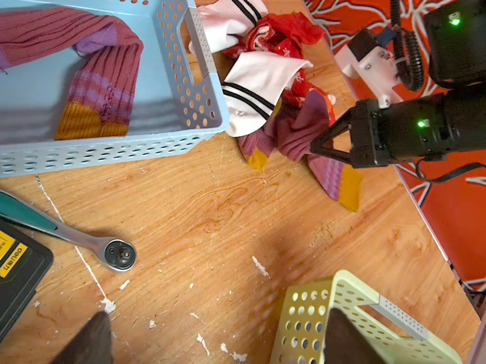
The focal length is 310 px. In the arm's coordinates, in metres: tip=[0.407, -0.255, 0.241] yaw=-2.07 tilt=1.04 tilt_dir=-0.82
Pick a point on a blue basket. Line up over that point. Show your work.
Blue basket: at (9, 166)
Where the gripper would land: (96, 326)
Gap right in the image ≈ -0.091 m
Gap up in the image ≈ 0.104 m
Image right, in the arm's axes = (cos(yaw), sin(yaw)) = (cos(-2.07), sin(-2.07)) = (-0.479, -0.878)
Image up, in the arm's axes = (-sin(yaw), cos(yaw)) = (0.878, -0.479)
Move = gap right × image right + gap up × image up = -0.091 × (-0.479, -0.878) + 0.104 × (0.878, -0.479) = (0.135, 0.030) m
Goal = tip + move = (0.407, -0.255) + (0.135, 0.030) = (0.542, -0.225) m
Length of the move = √(0.135² + 0.030²) = 0.138 m
Already lined up (within 0.02 m)? 0.138 ≥ 0.02, so no
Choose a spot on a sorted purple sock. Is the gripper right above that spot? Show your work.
Sorted purple sock: at (38, 33)
Where the gripper would land: (96, 326)
Gap right in the image ≈ -0.105 m
Gap up in the image ≈ 0.246 m
Image right, in the arm's axes = (cos(yaw), sin(yaw)) = (cos(-2.07), sin(-2.07)) = (-0.479, -0.878)
Image up, in the arm's axes = (-sin(yaw), cos(yaw)) = (0.878, -0.479)
Move = gap right × image right + gap up × image up = -0.105 × (-0.479, -0.878) + 0.246 × (0.878, -0.479) = (0.266, -0.026) m
Goal = tip + move = (0.407, -0.255) + (0.266, -0.026) = (0.673, -0.281) m
Length of the move = √(0.266² + (-0.026)²) = 0.267 m
Lined up (within 0.02 m)? 0.267 ≥ 0.02, so no
